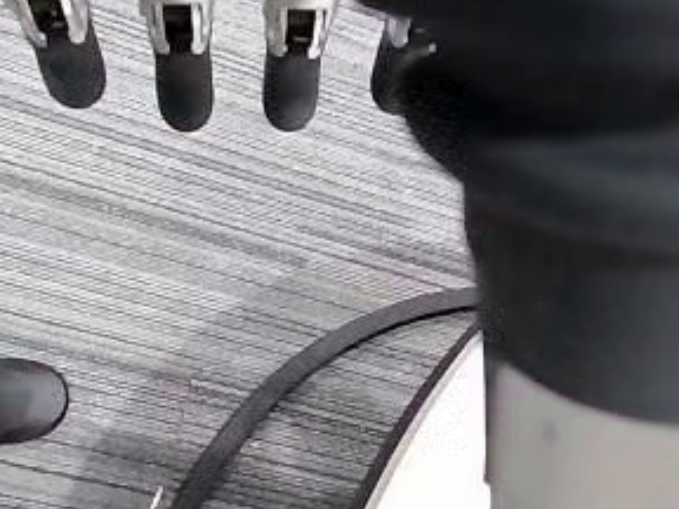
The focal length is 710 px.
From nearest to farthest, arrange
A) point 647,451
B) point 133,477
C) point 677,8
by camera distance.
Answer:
point 677,8, point 647,451, point 133,477

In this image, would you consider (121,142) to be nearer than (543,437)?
No

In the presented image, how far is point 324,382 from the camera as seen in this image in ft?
1.923

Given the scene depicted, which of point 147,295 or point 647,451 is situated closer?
point 647,451

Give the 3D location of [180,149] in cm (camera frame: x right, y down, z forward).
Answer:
(-13.4, -8.8, 59.2)

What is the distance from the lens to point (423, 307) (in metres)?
0.627

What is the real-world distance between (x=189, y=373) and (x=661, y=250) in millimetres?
517

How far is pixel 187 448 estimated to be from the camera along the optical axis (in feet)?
1.758

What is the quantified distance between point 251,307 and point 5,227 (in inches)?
7.97

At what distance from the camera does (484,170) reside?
6.5 cm

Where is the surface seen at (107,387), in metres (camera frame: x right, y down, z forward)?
(-0.178, 0.102, 0.525)

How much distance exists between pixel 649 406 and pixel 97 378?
1.661 ft

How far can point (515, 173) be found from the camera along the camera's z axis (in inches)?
2.47

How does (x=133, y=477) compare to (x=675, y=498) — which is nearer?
(x=675, y=498)

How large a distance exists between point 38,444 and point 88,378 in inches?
2.33

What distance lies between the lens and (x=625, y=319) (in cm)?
6.9

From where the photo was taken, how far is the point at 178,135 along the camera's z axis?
594 mm

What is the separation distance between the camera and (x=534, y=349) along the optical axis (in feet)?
0.250

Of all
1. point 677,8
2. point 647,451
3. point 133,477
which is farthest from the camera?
point 133,477

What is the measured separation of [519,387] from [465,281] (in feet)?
1.934

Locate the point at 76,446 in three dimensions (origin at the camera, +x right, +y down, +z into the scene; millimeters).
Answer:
(-196, 143, 508)

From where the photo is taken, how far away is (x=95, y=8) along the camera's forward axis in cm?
59.9
